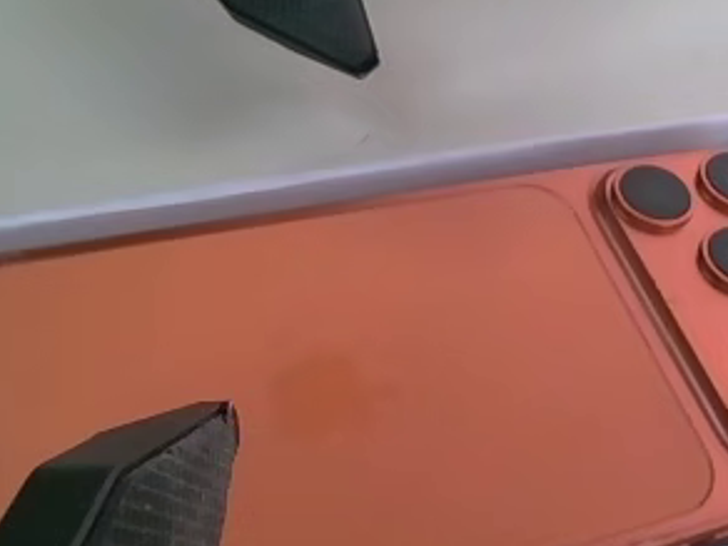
Question: 20 inches: is the phone at column 322, row 392 farther than that from the camera? Return a boolean.
Answer: false

Question: is point column 689, row 327 nearer to camera compared to point column 33, row 519
Return a boolean.
Answer: false

Question: Please compute the straight-line distance between point column 1, row 447 and point column 689, row 327. Round it.
Answer: Point column 689, row 327 lies at a distance from point column 1, row 447 of about 5 inches.

Question: How far do you reckon the phone at column 322, row 392 is from point column 163, row 479? Round it.
Answer: Measured point to point, the phone at column 322, row 392 and point column 163, row 479 are 4 inches apart.

Question: How far is point column 360, row 200 from where the picture was taken? Round it.
Answer: From where the picture was taken, point column 360, row 200 is about 8 inches away.

